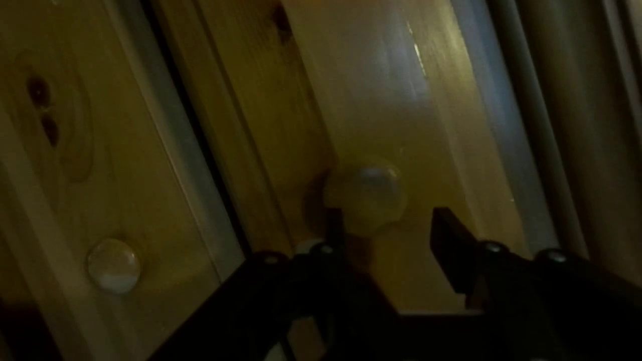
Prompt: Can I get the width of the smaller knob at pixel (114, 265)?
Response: About 4.5 centimeters, judging by the image.

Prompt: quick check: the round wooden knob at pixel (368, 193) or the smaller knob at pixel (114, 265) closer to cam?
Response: The round wooden knob is closer to the camera.

